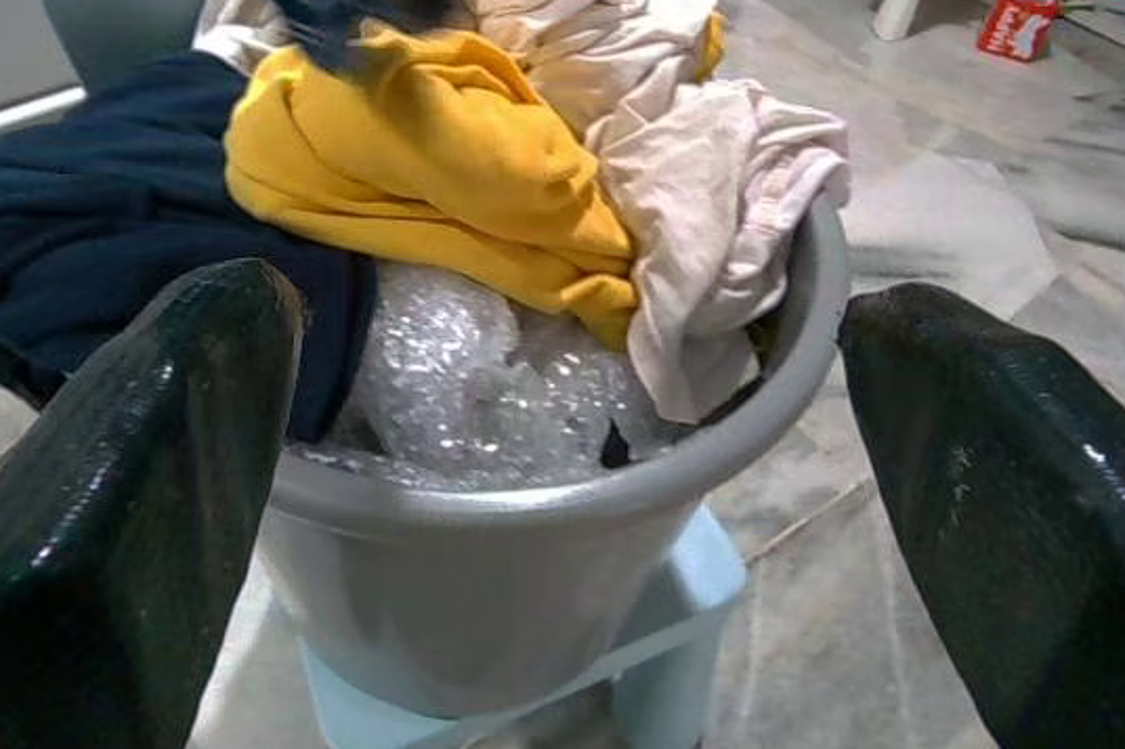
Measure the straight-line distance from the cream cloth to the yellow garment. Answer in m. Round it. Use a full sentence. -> Taking depth into account, the cream cloth and the yellow garment are 0.13 m apart.
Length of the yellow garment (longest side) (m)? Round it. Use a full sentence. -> The object referred to as the yellow garment is roughly 0.16 m long.
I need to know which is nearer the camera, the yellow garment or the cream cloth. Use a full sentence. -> Out of the yellow garment and the cream cloth, closest to the camera is the yellow garment.
